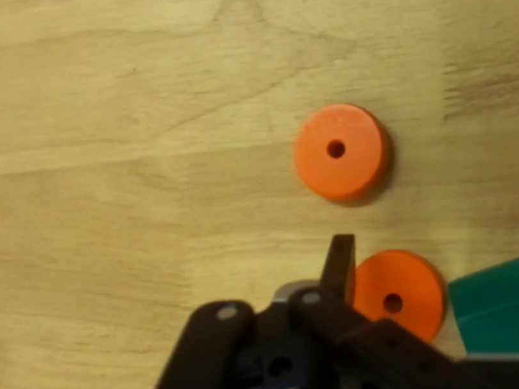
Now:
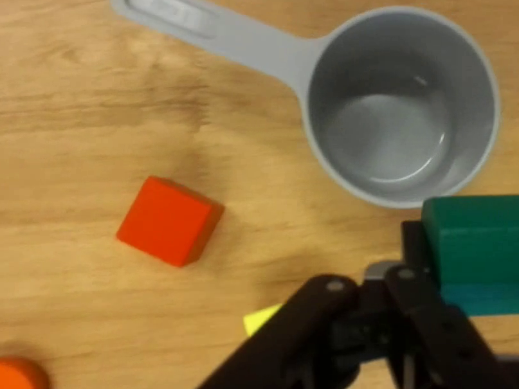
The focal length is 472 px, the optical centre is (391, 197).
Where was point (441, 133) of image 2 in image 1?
out of view
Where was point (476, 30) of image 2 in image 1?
out of view
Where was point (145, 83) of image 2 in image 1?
out of view
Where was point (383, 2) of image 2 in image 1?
out of view
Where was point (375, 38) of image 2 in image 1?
out of view
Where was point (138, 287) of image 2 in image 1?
out of view
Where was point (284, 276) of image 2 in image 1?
out of view
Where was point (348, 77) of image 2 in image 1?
out of view
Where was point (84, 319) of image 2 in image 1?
out of view
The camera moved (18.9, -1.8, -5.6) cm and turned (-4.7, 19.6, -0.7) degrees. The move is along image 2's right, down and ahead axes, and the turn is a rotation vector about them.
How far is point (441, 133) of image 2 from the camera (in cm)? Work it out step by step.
In image 1: out of view, so can't triangulate
Depth ≈ 26.0 cm
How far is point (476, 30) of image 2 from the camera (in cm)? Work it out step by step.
In image 1: out of view, so can't triangulate
Depth ≈ 26.8 cm
